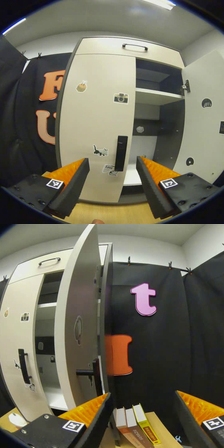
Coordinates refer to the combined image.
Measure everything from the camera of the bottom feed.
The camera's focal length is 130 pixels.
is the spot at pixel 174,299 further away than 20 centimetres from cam Yes.
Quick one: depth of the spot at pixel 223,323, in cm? Estimated at 31.4 centimetres.
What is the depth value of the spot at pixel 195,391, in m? Maybe 0.414 metres.
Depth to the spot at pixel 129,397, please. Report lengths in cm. The depth is 40.5 centimetres.
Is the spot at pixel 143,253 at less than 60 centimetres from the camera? No.
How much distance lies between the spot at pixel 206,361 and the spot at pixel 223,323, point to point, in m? Close to 0.184 metres.
